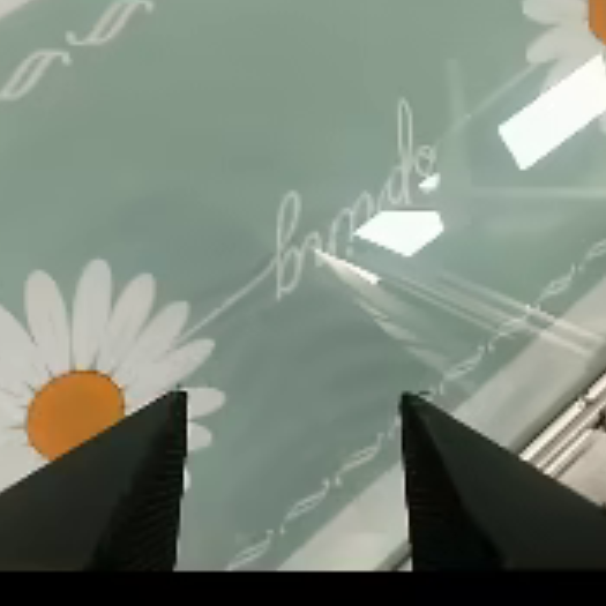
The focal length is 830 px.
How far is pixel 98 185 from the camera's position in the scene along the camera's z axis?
0.299 m

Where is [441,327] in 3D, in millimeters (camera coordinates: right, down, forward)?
(67, 12, 405)

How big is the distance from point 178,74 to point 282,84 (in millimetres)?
44

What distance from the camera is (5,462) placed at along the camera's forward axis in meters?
0.310

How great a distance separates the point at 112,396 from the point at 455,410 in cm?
18.3

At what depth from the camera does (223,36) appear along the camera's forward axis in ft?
1.008

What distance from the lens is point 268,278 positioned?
13.65 inches

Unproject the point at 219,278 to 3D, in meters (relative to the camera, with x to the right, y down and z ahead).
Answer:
(-0.033, -0.010, 0.335)

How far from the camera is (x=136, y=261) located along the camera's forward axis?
0.314 m

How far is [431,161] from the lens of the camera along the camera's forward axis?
0.374m

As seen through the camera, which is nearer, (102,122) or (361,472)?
(102,122)

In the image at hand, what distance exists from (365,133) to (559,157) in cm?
12.0

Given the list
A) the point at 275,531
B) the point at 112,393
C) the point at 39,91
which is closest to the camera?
the point at 39,91

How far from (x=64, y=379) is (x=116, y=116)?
0.326 feet

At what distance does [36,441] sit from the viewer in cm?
31.4

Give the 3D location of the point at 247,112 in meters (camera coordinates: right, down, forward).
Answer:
(-0.021, -0.074, 0.321)

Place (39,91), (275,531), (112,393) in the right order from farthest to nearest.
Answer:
(275,531), (112,393), (39,91)

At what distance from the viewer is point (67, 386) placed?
31.4 cm

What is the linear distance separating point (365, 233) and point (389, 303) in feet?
0.123

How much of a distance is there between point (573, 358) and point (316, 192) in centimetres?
20.0

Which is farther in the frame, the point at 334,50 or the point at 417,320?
the point at 417,320

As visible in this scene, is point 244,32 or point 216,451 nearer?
point 244,32

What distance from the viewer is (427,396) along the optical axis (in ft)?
1.353
